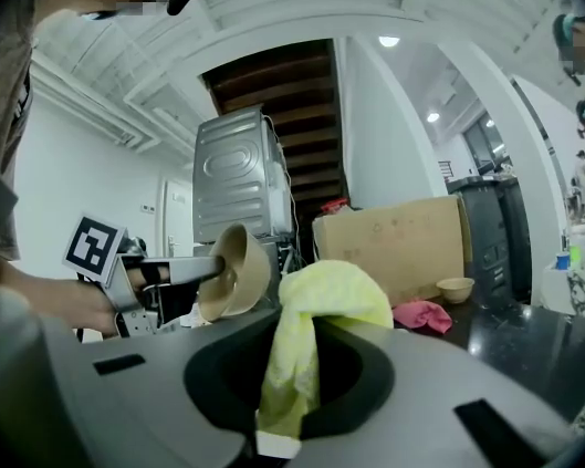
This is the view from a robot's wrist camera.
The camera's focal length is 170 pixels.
> Which is the more distant of the bowl at 232,272 and pixel 286,261?
pixel 286,261
> Is the cloth at 309,336 less than 50 millimetres out from the lens? Write 1 for yes and 0 for no.
0
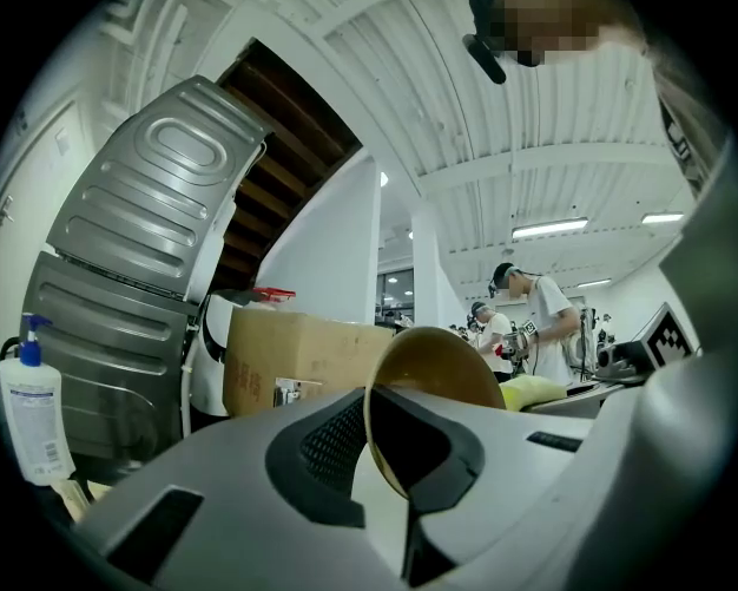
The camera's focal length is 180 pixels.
> Which is the more distant of pixel 458,227 and the bowl at 433,389?
pixel 458,227
> Is pixel 386,283 less than 2800 millimetres out from the lens? Write 1 for yes and 0 for no.
0
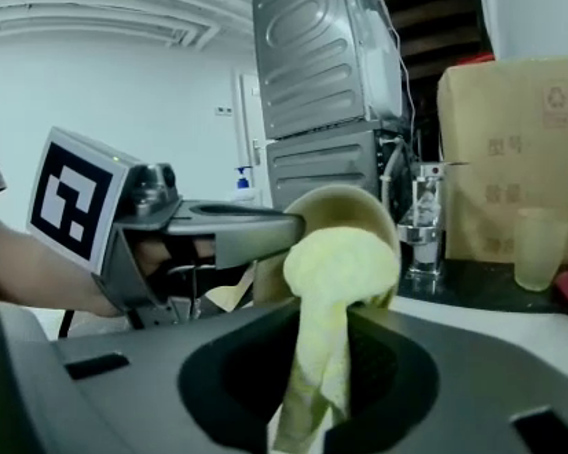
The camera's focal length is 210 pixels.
> Which is the more distant of pixel 384,180 and pixel 417,211?
pixel 384,180
> Is pixel 239,94 less than 5000 millimetres out from the lens? Write 1 for yes and 0 for no.
1
